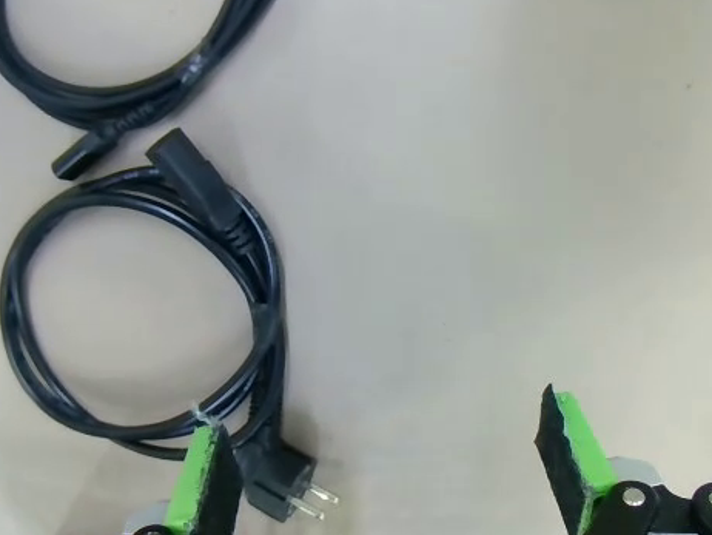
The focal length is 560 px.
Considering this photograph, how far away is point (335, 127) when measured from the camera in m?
0.238

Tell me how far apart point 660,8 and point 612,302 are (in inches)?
5.70

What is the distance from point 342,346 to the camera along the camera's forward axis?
0.263 meters

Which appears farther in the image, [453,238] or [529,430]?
[529,430]

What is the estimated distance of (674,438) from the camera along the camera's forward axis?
0.876 feet

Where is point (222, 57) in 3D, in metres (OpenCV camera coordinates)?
(-0.059, -0.091, 0.228)

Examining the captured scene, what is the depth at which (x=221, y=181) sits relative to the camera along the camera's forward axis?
0.740 feet

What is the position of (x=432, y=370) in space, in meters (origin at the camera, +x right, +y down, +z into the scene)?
(0.036, 0.050, 0.264)

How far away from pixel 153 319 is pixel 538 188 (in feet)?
0.637

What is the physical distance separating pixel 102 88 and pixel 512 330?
22.2 centimetres

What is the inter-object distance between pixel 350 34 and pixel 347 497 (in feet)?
0.760

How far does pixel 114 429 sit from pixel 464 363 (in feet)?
0.588

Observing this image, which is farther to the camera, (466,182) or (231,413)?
(231,413)

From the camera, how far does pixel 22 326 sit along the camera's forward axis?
0.871ft

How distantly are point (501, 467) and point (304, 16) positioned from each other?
0.242 m

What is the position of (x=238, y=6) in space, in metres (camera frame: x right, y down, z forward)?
(-0.051, -0.110, 0.216)

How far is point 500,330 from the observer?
0.842 ft

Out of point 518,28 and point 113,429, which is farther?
point 113,429

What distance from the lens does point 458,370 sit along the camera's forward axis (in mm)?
263

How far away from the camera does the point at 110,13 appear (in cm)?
23.0

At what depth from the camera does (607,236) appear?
24.2 centimetres
